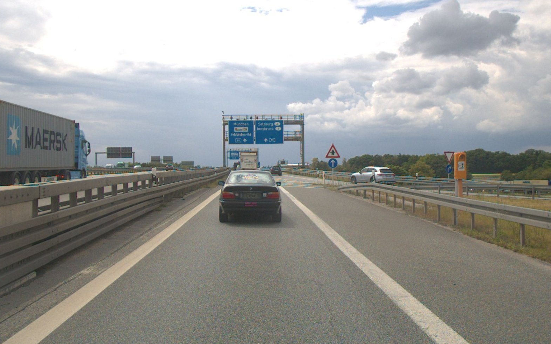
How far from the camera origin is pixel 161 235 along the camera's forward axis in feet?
39.9

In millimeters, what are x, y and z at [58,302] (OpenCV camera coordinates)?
(-2415, 1386, 6298)

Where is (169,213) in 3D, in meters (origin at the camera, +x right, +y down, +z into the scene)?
(-3.28, 1.23, 17.44)

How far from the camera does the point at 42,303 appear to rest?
20.0ft

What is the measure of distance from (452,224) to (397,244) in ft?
15.7

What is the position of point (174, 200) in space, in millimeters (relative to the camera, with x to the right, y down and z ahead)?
(-4248, 1134, 23689)

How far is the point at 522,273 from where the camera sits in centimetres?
819

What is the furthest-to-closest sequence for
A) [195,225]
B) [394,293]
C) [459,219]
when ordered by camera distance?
[459,219], [195,225], [394,293]

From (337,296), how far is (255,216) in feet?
24.3

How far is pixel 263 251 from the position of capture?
993 centimetres

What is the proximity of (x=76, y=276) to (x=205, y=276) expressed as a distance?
1757mm

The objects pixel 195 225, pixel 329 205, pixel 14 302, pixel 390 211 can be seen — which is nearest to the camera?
pixel 14 302

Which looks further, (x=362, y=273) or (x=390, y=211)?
(x=390, y=211)

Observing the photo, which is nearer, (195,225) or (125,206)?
(125,206)

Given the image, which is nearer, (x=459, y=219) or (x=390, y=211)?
(x=459, y=219)

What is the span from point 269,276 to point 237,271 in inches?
21.9

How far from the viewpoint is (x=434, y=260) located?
9125mm

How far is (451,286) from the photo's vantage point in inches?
284

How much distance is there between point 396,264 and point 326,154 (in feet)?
115

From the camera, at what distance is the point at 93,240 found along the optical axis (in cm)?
1065

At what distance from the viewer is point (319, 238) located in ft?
38.7

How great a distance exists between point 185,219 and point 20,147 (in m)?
13.5

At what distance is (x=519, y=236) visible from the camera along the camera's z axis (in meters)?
12.0
